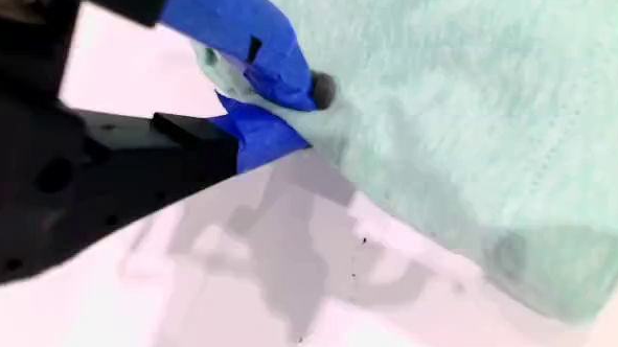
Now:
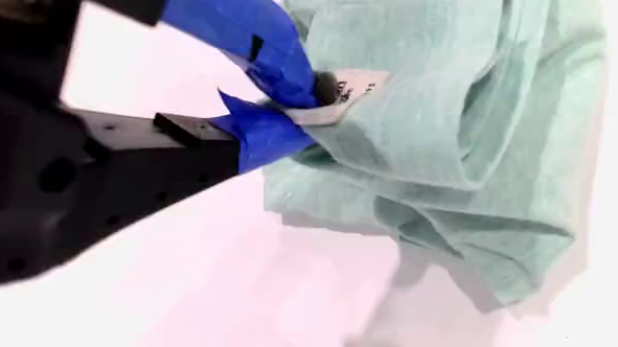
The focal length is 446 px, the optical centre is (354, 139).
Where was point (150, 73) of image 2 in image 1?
out of view
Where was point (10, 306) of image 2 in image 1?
out of view
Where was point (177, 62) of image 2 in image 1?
out of view
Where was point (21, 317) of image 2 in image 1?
out of view
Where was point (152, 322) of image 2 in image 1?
out of view
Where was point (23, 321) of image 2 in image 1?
out of view
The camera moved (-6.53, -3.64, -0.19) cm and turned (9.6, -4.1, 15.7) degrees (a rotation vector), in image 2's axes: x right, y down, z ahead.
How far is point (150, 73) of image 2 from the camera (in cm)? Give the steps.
In image 1: out of view, so can't triangulate
Depth by eye: about 29.1 cm
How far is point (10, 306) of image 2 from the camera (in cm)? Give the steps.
In image 1: out of view, so can't triangulate
Depth by eye: about 35.2 cm
